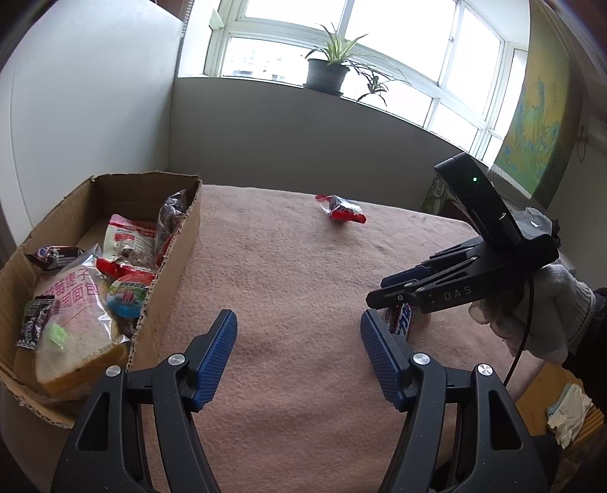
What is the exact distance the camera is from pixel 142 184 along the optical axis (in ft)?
0.730

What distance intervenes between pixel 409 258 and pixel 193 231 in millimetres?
288

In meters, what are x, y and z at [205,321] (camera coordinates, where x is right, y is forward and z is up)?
(-0.074, 0.170, -0.055)

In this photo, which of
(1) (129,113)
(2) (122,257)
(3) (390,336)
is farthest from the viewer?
(1) (129,113)

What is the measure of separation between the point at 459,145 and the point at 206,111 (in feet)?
6.850

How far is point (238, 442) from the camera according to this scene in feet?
0.346

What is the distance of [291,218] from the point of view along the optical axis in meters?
0.322

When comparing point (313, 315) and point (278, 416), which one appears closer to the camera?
point (278, 416)

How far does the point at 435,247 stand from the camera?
364mm

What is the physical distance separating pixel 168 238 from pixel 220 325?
0.129m

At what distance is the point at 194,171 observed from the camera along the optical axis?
2.352 feet

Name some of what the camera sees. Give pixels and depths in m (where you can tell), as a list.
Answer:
- bread bag (72, 314)
- red-and-white pouch (128, 247): 0.162 m

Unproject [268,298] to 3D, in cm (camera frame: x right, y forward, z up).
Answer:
(-2.8, 20.8, -4.2)

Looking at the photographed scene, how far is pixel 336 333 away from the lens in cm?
19.2

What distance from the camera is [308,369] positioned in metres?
0.160

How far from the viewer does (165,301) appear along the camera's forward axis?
0.147 metres

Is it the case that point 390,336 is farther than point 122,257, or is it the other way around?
point 122,257

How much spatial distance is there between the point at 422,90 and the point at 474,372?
192.9 cm
